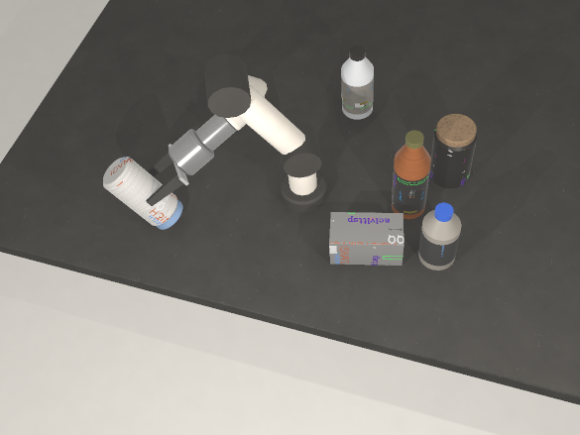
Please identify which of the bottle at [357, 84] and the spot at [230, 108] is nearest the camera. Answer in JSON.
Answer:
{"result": "spot at [230, 108]"}
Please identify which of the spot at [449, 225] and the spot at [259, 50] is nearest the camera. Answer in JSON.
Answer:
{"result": "spot at [449, 225]"}
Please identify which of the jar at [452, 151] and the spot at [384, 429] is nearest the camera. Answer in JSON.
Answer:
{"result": "jar at [452, 151]"}
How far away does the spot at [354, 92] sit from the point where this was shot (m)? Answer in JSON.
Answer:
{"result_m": 1.49}
